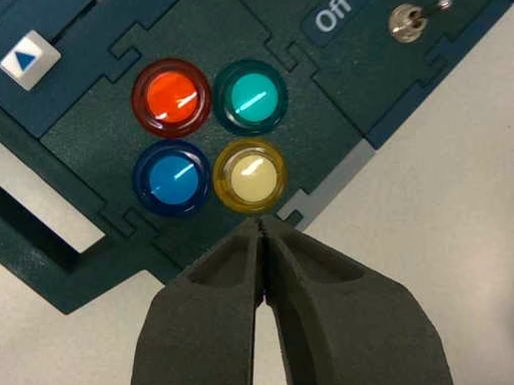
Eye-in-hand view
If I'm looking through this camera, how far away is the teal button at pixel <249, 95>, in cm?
The depth is 17.7cm.

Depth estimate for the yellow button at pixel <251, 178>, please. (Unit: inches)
7.1in or so.

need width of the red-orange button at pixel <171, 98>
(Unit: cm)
Looks like 3.2cm.

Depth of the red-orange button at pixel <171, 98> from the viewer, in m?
Roughly 0.172m from the viewpoint.

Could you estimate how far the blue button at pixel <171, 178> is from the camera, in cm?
Approximately 17.5cm.

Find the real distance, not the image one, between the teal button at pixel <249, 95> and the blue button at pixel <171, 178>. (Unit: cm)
Roughly 4.6cm in a straight line.

